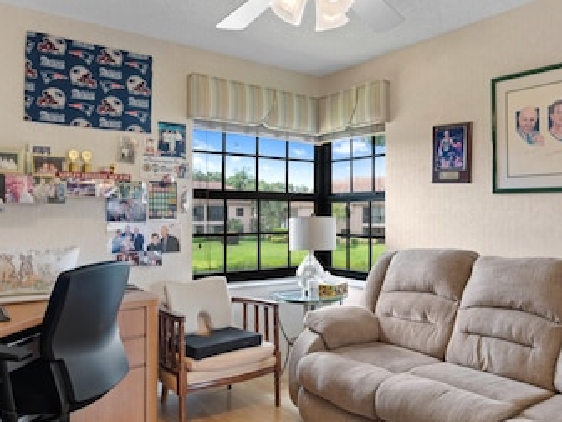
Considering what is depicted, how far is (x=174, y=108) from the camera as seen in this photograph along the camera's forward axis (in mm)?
3715

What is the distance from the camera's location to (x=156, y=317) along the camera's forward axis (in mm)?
3016

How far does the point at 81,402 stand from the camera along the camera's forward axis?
2.17m

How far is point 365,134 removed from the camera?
13.5 feet

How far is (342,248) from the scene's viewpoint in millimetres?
4456

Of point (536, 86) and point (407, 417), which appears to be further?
point (536, 86)

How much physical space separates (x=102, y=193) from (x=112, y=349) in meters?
1.28

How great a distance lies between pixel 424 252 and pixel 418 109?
1100 mm

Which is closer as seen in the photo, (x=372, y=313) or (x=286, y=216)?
(x=372, y=313)

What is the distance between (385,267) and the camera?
3453 mm

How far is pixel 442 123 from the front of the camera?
3479 mm

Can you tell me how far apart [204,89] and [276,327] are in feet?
5.92

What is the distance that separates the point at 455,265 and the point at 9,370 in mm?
2346

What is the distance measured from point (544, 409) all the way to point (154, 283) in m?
2.52

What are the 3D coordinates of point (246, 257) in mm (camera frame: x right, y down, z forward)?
(-273, 376, 4232)

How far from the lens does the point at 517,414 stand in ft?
6.84

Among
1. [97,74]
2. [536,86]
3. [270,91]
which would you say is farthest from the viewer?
[270,91]

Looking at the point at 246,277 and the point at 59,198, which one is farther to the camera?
the point at 246,277

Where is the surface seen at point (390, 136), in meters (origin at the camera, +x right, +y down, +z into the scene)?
(0.87, -0.59, 3.92)

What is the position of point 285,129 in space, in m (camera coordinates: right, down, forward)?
(0.05, -0.69, 4.27)

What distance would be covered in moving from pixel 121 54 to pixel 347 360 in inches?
97.4

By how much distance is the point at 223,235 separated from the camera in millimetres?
4106

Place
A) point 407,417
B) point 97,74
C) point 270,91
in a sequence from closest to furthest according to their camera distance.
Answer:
1. point 407,417
2. point 97,74
3. point 270,91
